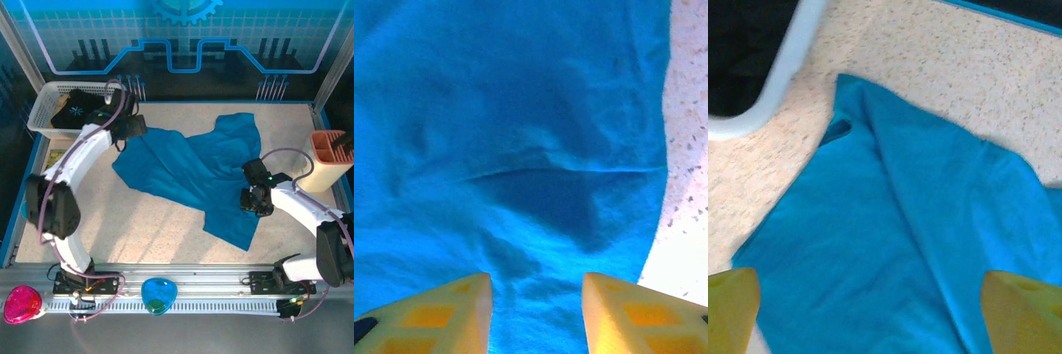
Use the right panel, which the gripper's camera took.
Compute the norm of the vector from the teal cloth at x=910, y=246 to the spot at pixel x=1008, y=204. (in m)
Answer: 0.111 m
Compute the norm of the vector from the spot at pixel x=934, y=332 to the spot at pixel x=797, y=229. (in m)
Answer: 0.159 m
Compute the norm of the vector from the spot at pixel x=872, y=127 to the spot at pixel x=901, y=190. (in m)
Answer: 0.065 m
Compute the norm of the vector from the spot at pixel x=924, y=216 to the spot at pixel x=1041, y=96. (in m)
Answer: 0.205 m
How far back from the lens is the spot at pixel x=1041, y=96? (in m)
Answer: 0.352 m
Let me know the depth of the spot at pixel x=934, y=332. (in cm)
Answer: 27.4 cm
